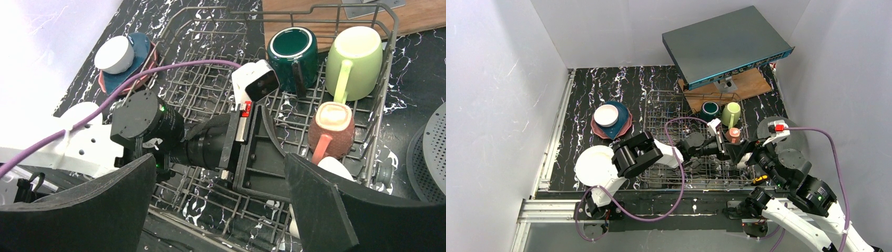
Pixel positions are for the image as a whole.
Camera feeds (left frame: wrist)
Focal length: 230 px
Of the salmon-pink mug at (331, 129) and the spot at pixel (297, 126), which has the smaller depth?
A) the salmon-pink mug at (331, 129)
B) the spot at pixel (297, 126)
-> A
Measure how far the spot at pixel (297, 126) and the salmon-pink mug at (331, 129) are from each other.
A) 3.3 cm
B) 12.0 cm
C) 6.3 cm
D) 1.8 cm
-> B
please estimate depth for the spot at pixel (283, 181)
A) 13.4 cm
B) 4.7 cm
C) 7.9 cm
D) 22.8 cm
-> D
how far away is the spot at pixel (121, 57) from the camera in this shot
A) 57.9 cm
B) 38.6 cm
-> A
